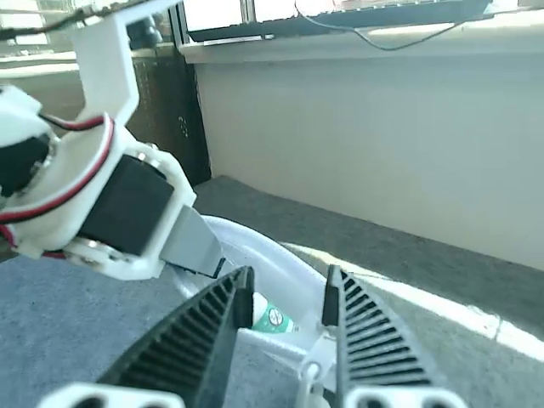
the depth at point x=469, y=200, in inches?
18.2 in
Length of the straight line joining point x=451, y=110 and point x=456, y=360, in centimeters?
27.1 cm
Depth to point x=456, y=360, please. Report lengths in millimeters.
332 mm
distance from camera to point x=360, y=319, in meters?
0.098 m
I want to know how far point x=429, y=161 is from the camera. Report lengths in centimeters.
48.1 cm
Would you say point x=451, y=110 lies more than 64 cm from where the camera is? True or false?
false
